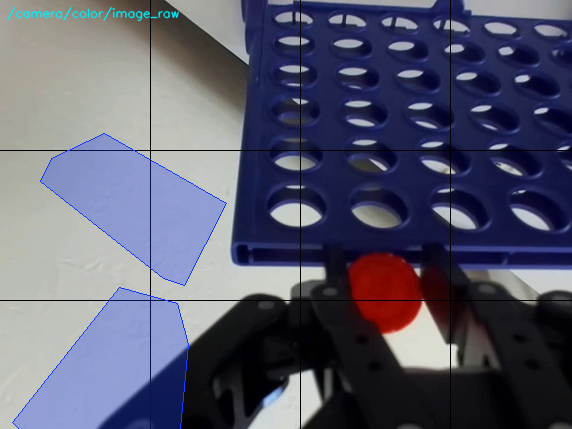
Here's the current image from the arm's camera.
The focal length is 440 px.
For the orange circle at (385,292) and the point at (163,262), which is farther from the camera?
The point at (163,262)
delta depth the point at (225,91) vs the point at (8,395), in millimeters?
155 mm
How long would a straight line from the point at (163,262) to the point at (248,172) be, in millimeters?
136 mm
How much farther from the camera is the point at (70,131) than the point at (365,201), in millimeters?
96 mm
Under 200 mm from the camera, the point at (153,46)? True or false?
False
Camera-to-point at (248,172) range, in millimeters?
191 mm
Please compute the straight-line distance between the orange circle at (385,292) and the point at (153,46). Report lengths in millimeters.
280 mm
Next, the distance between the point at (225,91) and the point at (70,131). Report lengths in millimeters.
134 mm
